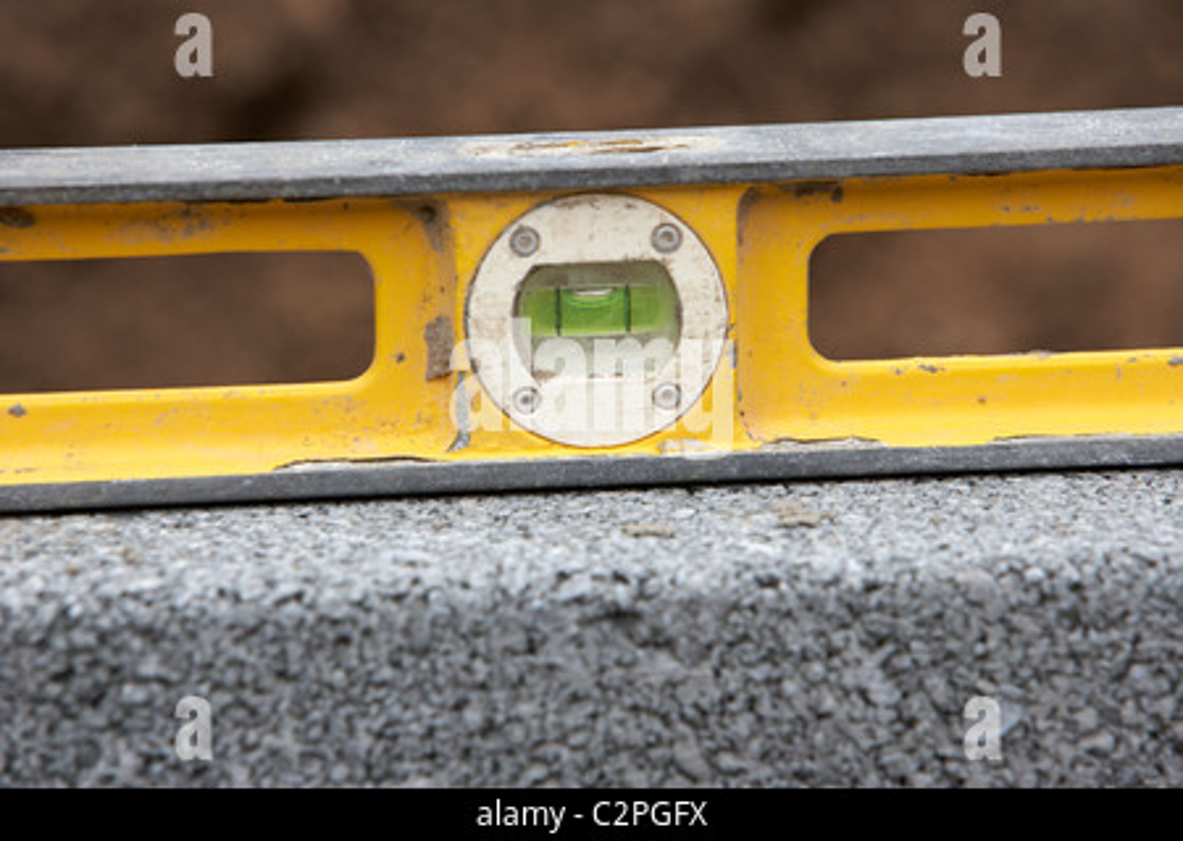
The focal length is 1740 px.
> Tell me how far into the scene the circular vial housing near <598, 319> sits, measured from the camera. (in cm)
31.1 cm
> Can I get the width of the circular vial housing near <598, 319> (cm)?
4.6 cm
